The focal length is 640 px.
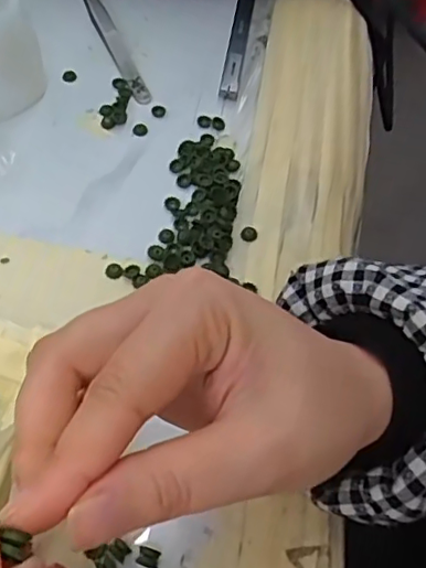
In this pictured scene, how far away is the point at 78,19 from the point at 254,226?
7.41 inches

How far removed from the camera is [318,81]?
1.261 feet

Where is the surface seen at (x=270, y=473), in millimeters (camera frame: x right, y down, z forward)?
(16, 52, 181)

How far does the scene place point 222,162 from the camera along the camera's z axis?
348mm

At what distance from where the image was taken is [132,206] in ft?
1.08

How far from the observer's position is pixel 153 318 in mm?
185

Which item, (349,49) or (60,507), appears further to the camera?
(349,49)

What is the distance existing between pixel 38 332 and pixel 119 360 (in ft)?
0.30

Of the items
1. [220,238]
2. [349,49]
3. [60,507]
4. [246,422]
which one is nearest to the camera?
[60,507]

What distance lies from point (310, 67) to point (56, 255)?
197 mm

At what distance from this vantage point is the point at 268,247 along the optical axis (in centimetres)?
32.3

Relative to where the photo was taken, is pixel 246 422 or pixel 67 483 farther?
pixel 246 422

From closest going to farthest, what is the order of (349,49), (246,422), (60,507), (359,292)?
(60,507) → (246,422) → (359,292) → (349,49)

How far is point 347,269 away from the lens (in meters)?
0.27

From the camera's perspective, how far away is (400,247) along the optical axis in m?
1.37

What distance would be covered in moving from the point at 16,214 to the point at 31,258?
0.087 ft

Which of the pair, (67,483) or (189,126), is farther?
(189,126)

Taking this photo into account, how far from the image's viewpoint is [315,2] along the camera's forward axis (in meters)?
0.43

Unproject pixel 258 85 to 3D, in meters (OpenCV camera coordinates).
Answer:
(0.028, -0.121, 0.388)

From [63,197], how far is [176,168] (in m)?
0.06

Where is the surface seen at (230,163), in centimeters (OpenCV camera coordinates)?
(0.9, -6.6, 34.9)

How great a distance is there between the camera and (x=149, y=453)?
17.3 cm

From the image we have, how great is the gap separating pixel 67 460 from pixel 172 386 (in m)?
0.04
